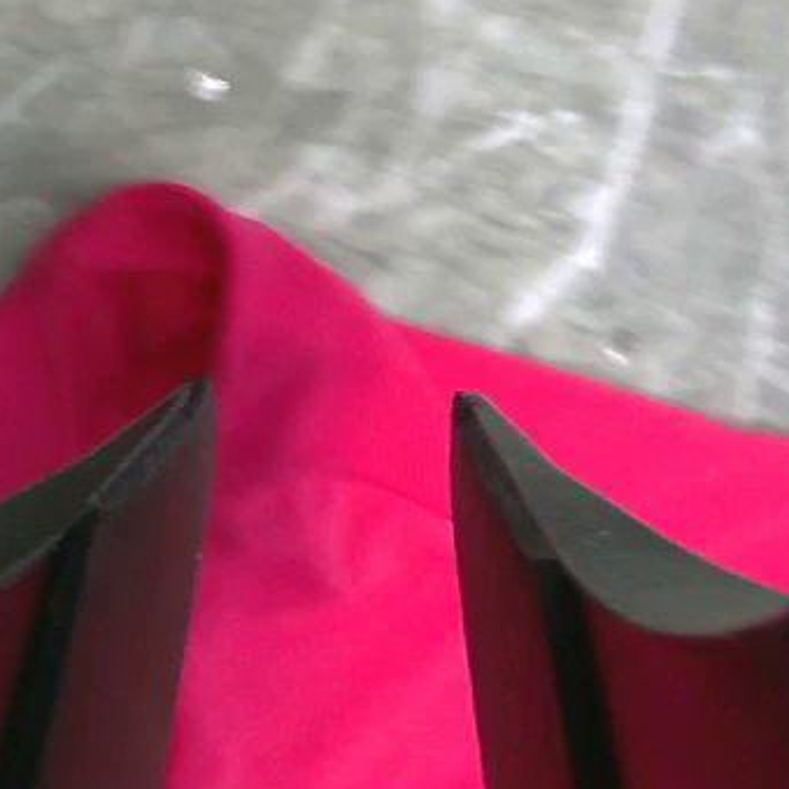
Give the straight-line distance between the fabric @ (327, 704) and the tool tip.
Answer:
It's 14.8 cm.
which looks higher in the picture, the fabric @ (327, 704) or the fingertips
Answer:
The fingertips are higher in the picture.
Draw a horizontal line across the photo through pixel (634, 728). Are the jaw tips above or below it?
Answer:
The jaw tips appear above pixel (634, 728) in the photo.
